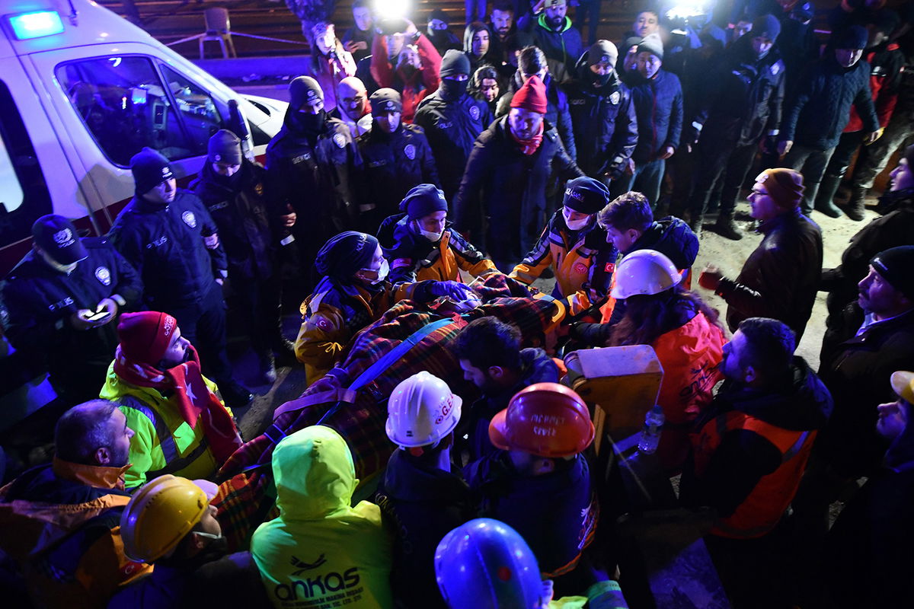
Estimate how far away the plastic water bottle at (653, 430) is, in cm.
244.9
